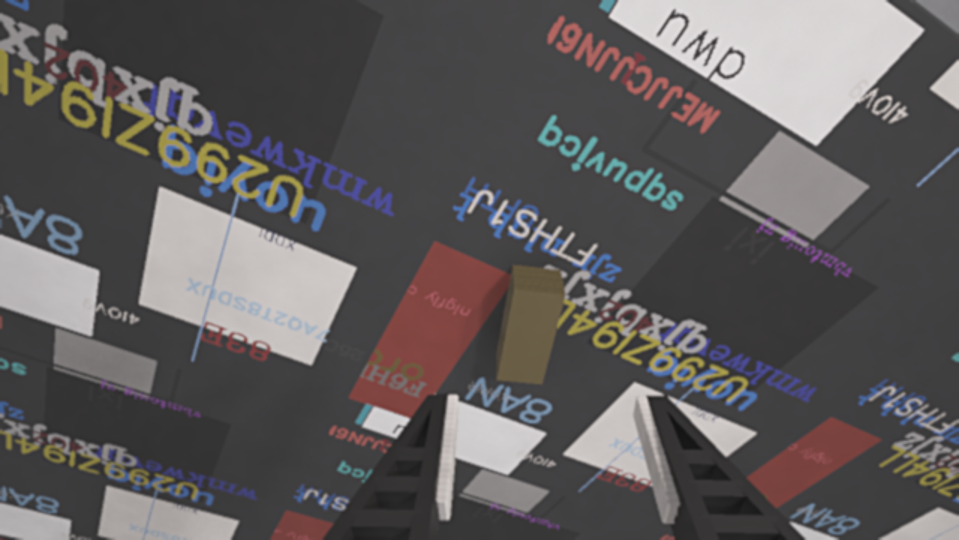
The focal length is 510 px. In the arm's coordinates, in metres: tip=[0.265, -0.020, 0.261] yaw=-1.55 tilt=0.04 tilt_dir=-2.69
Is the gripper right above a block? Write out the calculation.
Block: at (529, 323)
Spot straight below the gripper: (513, 118)
Error right in the image ≈ 0.010 m
Error up in the image ≈ -0.133 m
Image right, in the arm's axes = (cos(yaw), sin(yaw)) = (cos(-1.55), sin(-1.55)) = (0.021, -1.000)
Image up, in the arm's axes = (-sin(yaw), cos(yaw)) = (1.000, 0.021)
Move = error right * image right + error up * image up = 0.010 * (0.021, -1.000) + (-0.133) * (1.000, 0.021) = (-0.133, -0.013) m
New position = tip + move = (0.265, -0.020) + (-0.133, -0.013) = (0.132, -0.033) m
Distance to move = sqrt((-0.133)^2 + (-0.013)^2) = 0.134 m
Lined up (within 0.02 m)? 0.134 >= 0.02, so no
